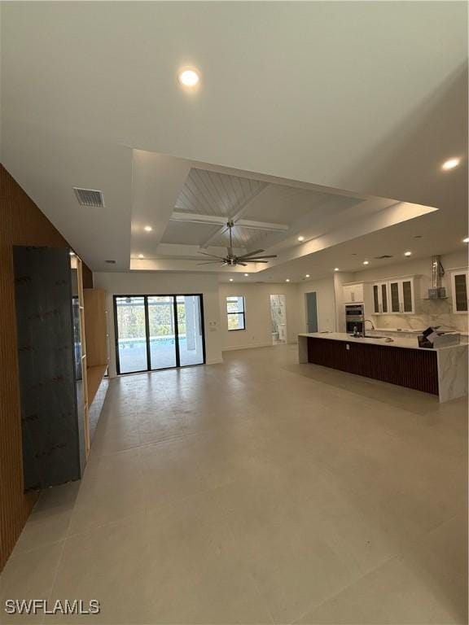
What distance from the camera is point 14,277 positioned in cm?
211

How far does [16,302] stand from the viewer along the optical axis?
83.4 inches

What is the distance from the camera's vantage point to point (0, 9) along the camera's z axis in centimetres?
100

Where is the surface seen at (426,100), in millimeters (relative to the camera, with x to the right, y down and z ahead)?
(1221, -1351, 1635)

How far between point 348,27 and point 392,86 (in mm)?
540

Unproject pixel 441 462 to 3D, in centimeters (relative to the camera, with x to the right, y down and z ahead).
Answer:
(204, 148, 253)

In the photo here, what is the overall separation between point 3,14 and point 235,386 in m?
5.38

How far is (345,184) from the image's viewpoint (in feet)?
8.81

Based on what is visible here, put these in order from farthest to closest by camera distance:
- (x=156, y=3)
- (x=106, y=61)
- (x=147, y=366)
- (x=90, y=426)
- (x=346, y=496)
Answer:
1. (x=147, y=366)
2. (x=90, y=426)
3. (x=346, y=496)
4. (x=106, y=61)
5. (x=156, y=3)

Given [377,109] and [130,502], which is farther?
[130,502]

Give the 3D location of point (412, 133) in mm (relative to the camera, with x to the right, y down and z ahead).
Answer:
(1347, -1353, 1943)

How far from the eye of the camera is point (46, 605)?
146 cm

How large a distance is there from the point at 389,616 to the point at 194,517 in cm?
133

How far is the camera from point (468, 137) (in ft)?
6.50

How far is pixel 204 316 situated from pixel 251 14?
7.27m

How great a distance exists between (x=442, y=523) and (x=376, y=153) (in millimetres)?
2905

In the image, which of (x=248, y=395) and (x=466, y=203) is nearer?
(x=466, y=203)

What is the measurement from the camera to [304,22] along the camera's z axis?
3.74 ft

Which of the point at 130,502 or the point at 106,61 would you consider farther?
the point at 130,502

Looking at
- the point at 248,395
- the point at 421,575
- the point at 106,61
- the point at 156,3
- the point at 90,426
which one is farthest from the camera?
the point at 248,395

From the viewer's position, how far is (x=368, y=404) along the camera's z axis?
13.5 feet

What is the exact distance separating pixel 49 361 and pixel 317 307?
989 cm

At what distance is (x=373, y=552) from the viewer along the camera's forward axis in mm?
1663
